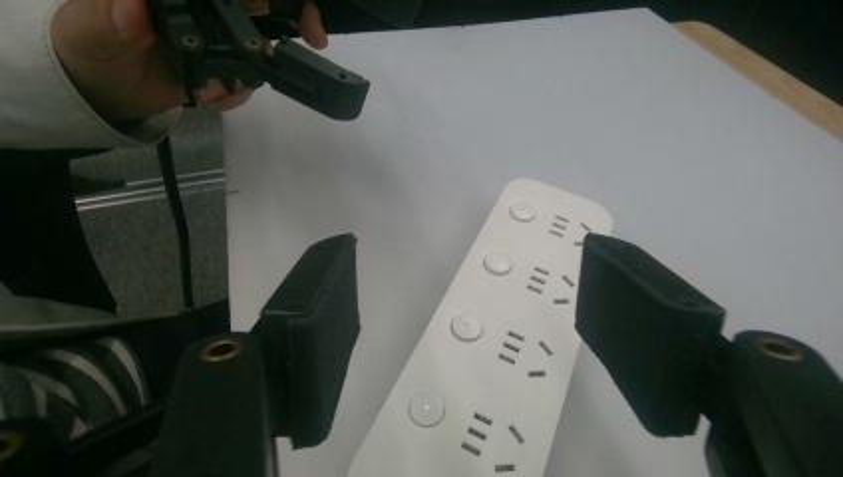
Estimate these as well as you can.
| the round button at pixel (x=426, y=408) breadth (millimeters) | 15 |
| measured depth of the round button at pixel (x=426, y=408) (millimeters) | 178 |
